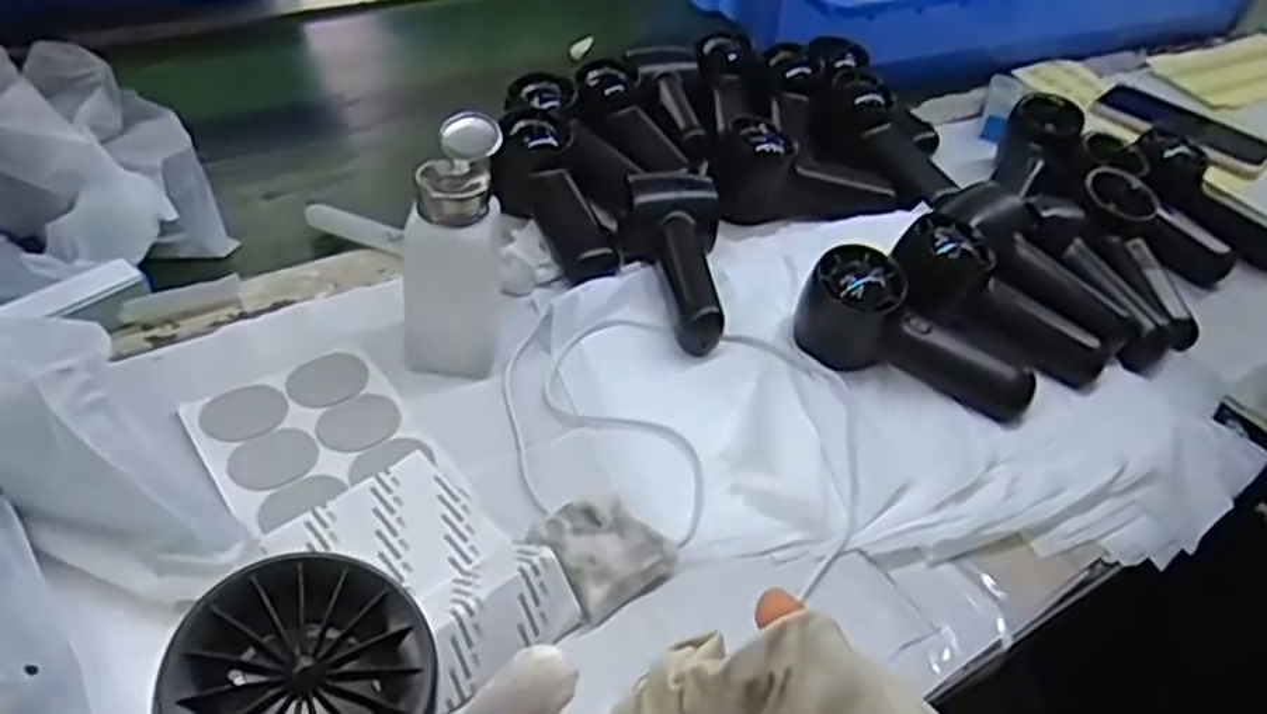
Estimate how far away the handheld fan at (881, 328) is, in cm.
57.3
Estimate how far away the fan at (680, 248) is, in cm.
62.4
